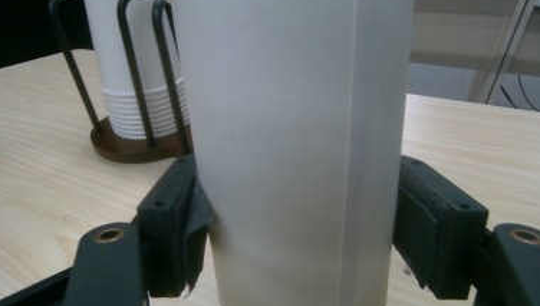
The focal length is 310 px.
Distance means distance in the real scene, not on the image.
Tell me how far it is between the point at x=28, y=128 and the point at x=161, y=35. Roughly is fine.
23 centimetres

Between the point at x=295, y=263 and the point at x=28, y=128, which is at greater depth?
the point at x=28, y=128

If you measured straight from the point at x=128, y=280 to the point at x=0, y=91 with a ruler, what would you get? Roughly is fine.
51 centimetres

